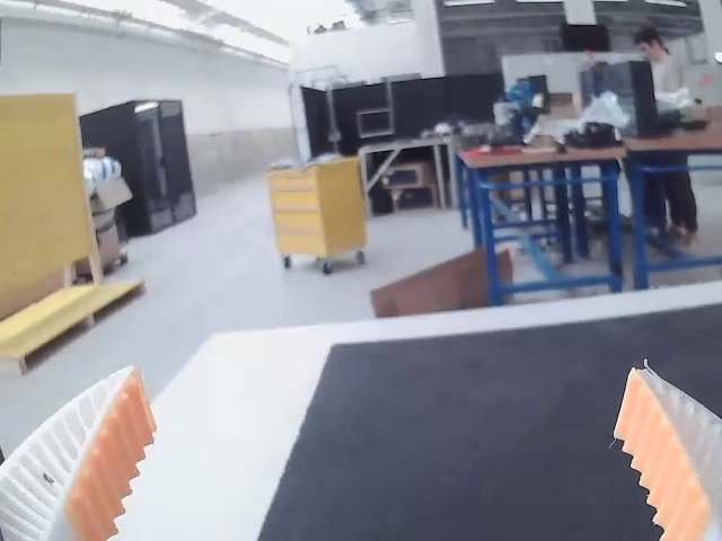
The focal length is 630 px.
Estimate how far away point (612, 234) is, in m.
3.142
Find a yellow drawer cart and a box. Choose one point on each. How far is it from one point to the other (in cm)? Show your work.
Yellow drawer cart: at (317, 200), depth ≈ 486.4 cm
Box: at (449, 286), depth ≈ 318.3 cm
Offset across the image ≈ 109.9 cm
Depth offset = 486.4 − 318.3 = 168.1 cm
Distance = √(offset across the image² + depth offset²) = √(109.9² + 168.1²) = 200.8 cm
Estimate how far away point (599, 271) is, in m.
3.867
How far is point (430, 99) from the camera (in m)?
7.607
